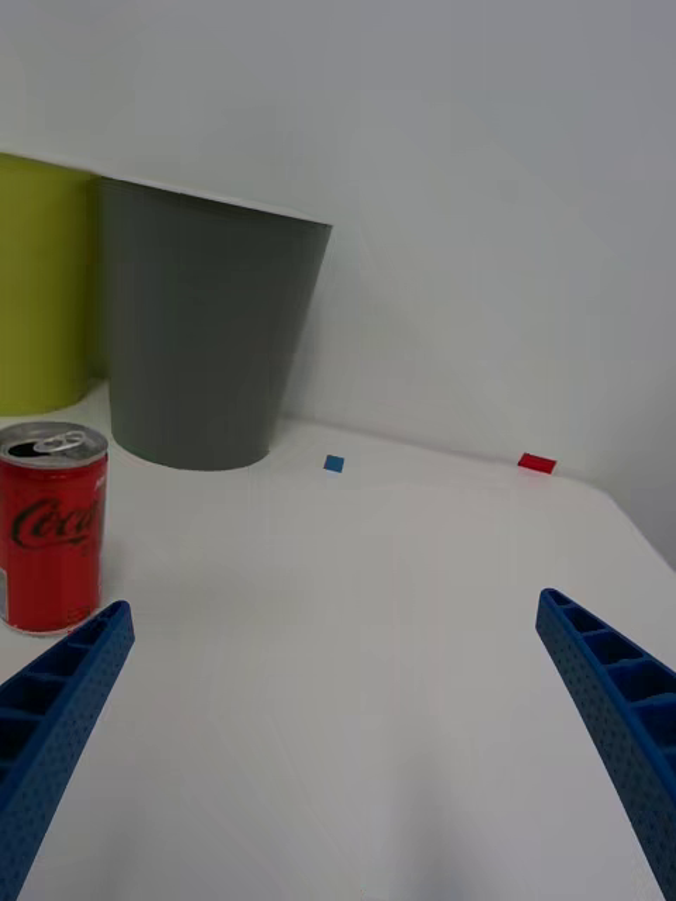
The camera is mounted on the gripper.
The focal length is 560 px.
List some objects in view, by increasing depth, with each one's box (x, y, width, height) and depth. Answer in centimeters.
1. red coca-cola can: [0, 422, 107, 213], 25.3 cm
2. dark gray bin: [100, 179, 231, 291], 43.0 cm
3. yellow-green bin: [0, 155, 96, 260], 45.4 cm
4. blue square: [324, 455, 21, 18], 57.7 cm

